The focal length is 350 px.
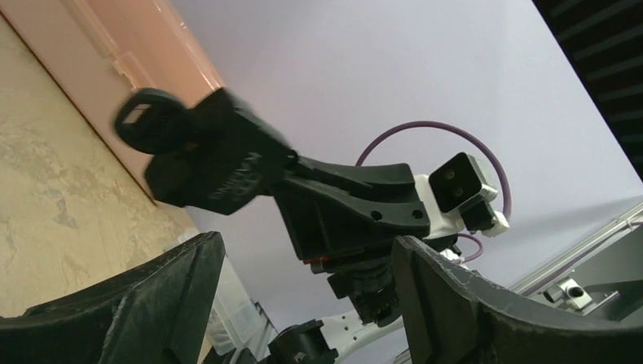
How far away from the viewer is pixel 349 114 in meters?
0.82

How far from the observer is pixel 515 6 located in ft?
2.68

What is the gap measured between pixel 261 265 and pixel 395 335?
0.35 m

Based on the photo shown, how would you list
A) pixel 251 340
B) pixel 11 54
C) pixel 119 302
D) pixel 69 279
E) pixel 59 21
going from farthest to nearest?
pixel 251 340 > pixel 59 21 > pixel 11 54 > pixel 69 279 > pixel 119 302

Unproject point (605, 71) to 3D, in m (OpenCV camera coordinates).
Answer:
(1.271, -0.496, 1.549)

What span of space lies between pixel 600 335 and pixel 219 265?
0.13m

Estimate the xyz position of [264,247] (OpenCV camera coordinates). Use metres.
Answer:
(-0.132, 0.150, 0.813)

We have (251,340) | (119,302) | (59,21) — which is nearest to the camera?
(119,302)

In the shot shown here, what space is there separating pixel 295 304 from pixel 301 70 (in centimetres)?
54.3

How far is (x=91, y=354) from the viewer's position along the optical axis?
66 millimetres

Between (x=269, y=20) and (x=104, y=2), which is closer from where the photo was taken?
(x=104, y=2)

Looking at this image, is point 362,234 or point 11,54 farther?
point 11,54

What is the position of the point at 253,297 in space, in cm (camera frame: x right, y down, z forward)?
(-15.7, 26.8, 81.5)

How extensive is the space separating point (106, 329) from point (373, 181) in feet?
0.68

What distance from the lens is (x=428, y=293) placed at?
0.324ft

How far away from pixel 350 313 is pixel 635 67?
1.65 m

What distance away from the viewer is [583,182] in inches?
32.44

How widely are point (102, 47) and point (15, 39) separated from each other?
12.1cm

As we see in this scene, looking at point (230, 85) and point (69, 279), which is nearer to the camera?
point (69, 279)

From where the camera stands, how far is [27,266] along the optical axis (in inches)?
12.85

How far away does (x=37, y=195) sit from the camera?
39.0cm

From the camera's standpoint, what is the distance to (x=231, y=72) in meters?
0.81

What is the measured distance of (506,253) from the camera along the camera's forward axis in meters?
0.82
